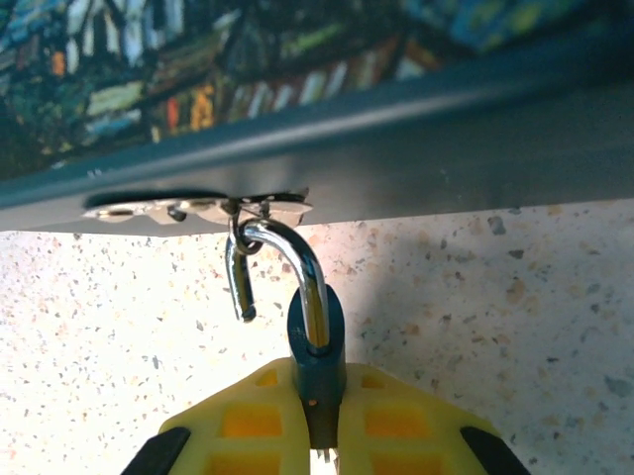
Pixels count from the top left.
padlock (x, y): (317, 350)
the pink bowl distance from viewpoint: pink bowl not found
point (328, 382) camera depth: 7.3 cm
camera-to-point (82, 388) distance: 16.3 cm
